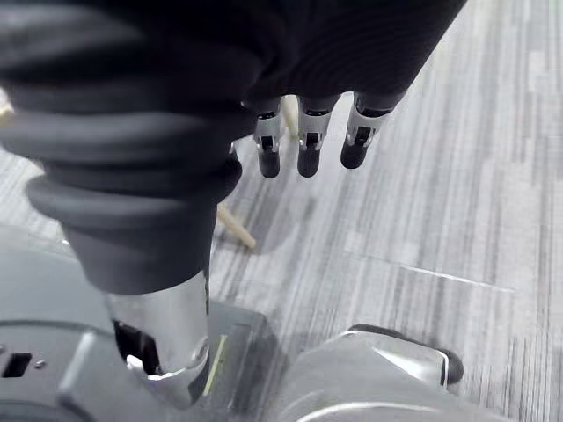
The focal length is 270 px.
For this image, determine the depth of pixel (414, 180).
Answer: It's about 24.5 inches away.
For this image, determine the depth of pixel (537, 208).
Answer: It's about 20.8 inches away.
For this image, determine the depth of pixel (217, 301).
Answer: It's about 25.3 inches away.
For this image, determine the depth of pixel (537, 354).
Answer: It's about 17.4 inches away.
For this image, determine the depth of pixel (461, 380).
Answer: It's about 18.1 inches away.
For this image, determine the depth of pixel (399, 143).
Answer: It's about 26.3 inches away.
